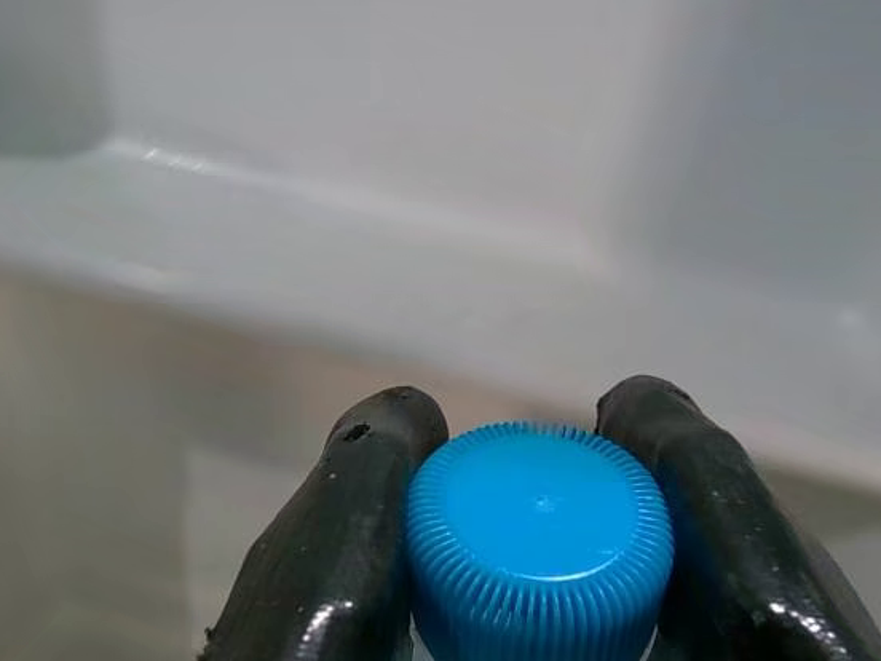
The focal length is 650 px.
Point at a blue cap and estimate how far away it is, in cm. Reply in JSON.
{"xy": [538, 527], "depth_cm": 6.8}
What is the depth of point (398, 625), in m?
0.064
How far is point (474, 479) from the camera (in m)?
0.073
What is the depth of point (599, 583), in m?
0.064
